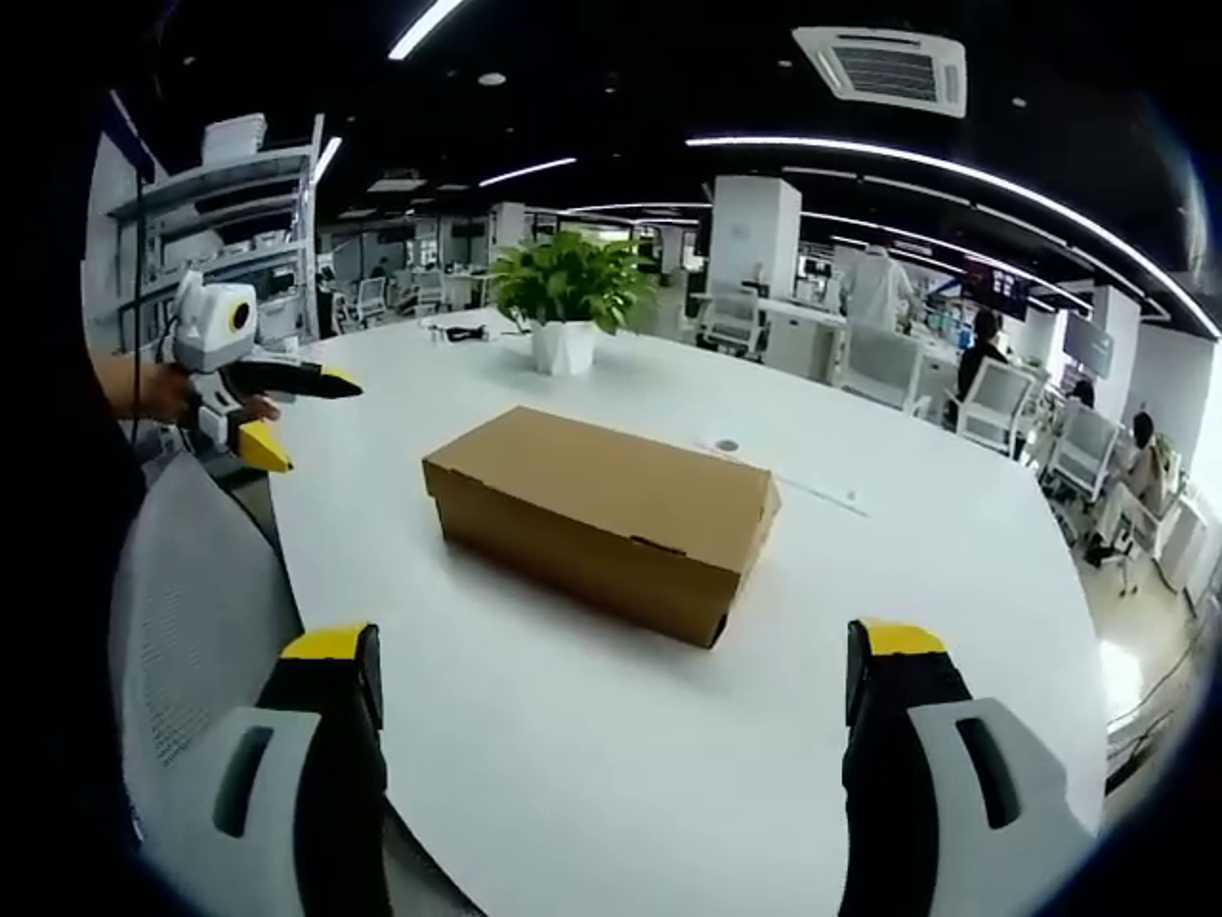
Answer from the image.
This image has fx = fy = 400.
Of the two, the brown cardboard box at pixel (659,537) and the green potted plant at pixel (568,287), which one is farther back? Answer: The green potted plant is further.
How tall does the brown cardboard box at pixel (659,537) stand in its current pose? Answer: It stands 9.3 cm high.
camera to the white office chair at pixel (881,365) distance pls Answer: It's about 170.1 cm away.
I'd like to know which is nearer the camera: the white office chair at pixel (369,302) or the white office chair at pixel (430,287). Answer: I'd say the white office chair at pixel (369,302).
